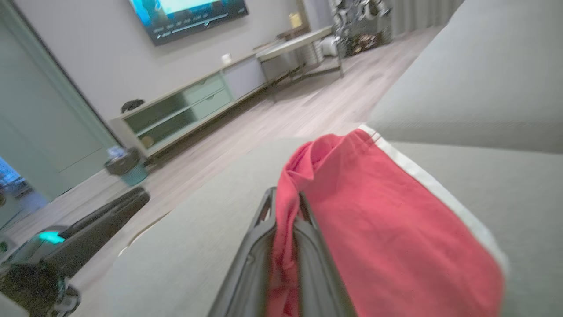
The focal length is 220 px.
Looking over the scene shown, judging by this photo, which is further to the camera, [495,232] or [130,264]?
[130,264]

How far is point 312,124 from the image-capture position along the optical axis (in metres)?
1.493

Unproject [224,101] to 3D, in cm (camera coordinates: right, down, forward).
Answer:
(-59.5, -78.2, 225.1)

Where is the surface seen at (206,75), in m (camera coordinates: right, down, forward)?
(-0.712, -0.939, 2.017)

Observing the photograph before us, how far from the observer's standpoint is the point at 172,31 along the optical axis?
6.511 ft

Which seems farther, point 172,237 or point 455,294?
point 172,237

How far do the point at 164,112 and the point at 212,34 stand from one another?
1.046 meters

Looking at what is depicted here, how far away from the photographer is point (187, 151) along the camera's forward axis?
2.024m

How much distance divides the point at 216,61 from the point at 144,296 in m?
2.562

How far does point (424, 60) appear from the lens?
0.677 metres

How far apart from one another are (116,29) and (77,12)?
0.275 meters

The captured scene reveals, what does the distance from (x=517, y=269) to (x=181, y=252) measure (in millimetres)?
377

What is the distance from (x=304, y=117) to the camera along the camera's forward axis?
1.639m

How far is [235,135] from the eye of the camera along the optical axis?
1.891 m

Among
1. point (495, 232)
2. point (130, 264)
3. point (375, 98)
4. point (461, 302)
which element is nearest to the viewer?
point (461, 302)

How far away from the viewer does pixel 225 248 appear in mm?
296

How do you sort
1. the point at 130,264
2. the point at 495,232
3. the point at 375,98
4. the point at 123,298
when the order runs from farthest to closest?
the point at 375,98
the point at 130,264
the point at 123,298
the point at 495,232

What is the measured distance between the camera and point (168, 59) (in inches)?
81.88

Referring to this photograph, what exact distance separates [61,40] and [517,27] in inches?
103.05

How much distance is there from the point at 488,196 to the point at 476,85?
0.359 metres

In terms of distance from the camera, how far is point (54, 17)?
4.852ft

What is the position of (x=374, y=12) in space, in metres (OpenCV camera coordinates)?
(1.150, -2.043, 2.650)

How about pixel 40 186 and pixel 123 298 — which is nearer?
pixel 123 298
